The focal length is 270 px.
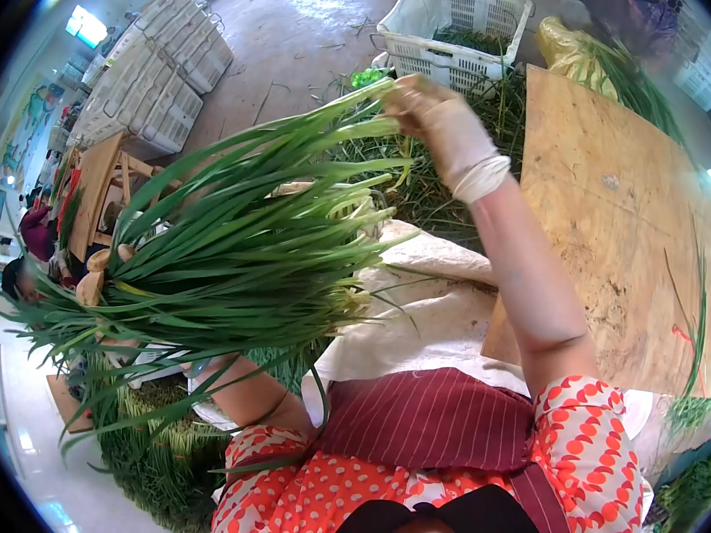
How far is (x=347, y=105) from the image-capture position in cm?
17.8

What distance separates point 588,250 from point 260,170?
17.73 inches

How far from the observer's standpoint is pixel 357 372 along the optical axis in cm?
39.1

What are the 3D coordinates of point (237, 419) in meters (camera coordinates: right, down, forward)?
(-0.149, 0.188, 0.276)

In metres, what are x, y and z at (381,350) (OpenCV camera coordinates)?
(0.038, 0.127, 0.397)

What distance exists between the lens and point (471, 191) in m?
0.20

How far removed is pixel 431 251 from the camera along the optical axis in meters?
0.43

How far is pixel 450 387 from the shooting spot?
0.787 ft

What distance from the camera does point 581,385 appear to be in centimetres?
15.0

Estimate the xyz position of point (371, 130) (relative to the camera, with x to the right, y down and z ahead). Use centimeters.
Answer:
(1.2, -11.9, 21.7)

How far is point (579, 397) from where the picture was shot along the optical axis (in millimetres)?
143

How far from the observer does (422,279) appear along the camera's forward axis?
441mm

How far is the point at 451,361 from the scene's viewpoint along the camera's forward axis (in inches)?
14.61
